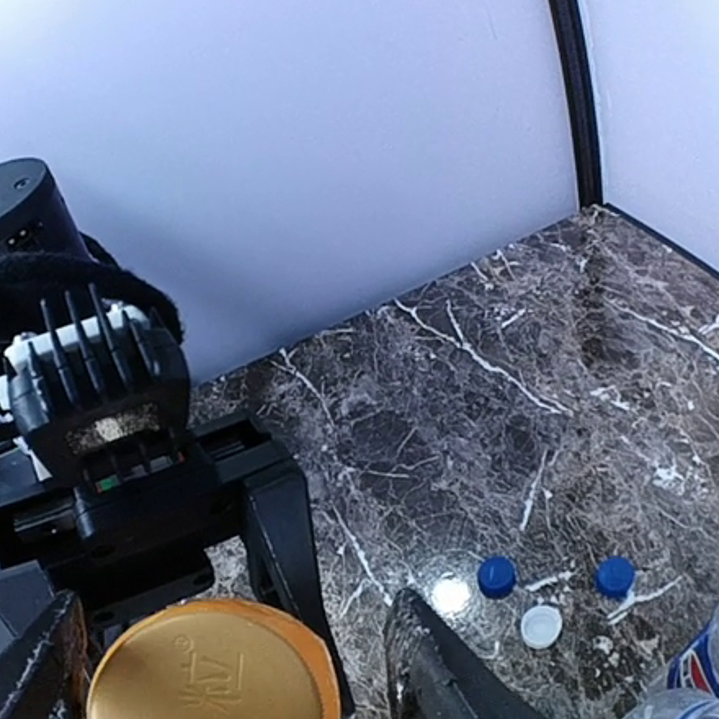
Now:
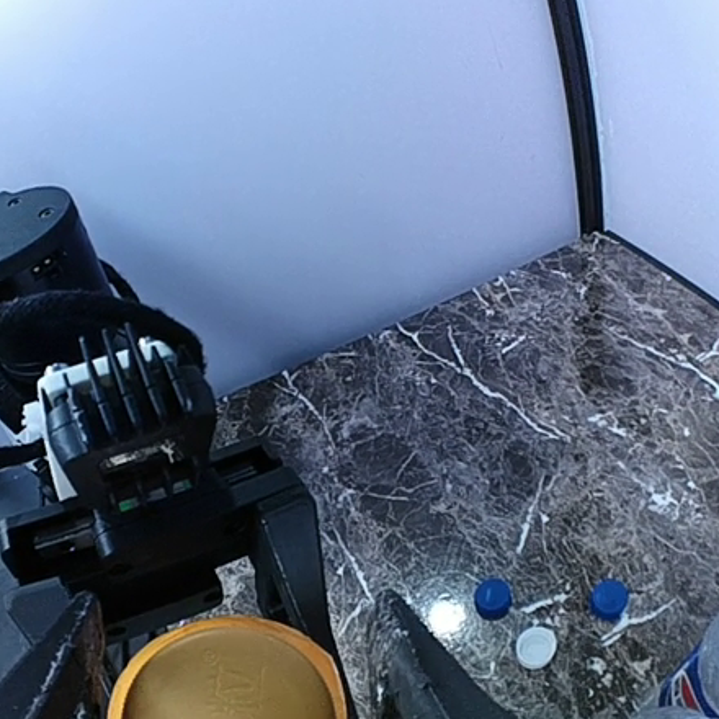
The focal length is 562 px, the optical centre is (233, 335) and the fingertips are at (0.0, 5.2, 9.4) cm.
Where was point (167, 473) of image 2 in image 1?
[143, 447]
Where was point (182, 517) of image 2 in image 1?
[164, 495]
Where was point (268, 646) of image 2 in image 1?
[247, 630]
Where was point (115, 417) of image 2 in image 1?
[77, 383]
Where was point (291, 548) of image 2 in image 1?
[281, 526]
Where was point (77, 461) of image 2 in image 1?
[39, 432]
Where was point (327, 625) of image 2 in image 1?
[320, 606]
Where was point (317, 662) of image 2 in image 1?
[302, 647]
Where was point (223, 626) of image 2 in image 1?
[201, 610]
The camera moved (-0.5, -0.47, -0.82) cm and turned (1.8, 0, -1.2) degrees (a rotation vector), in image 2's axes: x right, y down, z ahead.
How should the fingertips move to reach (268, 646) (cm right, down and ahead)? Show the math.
Same point in image 1: (247, 630)
Lens distortion: too large to triangulate
Depth ≈ 9.3 cm
Right of the camera ≈ 0.7 cm
Down from the camera ≈ 5.8 cm
Offset = (right, down, depth) − fingertips = (0.7, 5.8, 9.3) − (0.0, 5.2, 9.4) = (0.7, 0.6, -0.1) cm
Between the fingers? yes
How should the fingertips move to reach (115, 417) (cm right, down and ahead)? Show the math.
Same point in image 1: (77, 383)
Lens distortion: small
Without the rotation = (77, 383) rotated by (-1.8, 0, 1.2) degrees = (75, 398)
Parallax in x = 75 − 115 = -40 px
Pixels from centre = 75 − 233 = -158 px
Depth = (focal length × move right − pixels from centre × move ahead) ÷ parallax = (562 × (-0.5) − (-158) × (-0.82)) ÷ (-40) = (-281 − 129.56) ÷ (-40) = -410.56 ÷ (-40) = 10.3 cm
Right of the camera = (x − centre x) × depth ÷ focal length = (115 − 233) × 10.3 ÷ 562 = -2.2 cm
Down from the camera = (y − centre y) × depth ÷ focal length = (417 − 335) × 10.3 ÷ 562 = 1.5 cm
Offset = (right, down, depth) − fingertips = (-2.2, 1.5, 10.3) − (0.0, 5.2, 9.4) = (-2.2, -3.7, 0.9) cm
Between the fingers? no
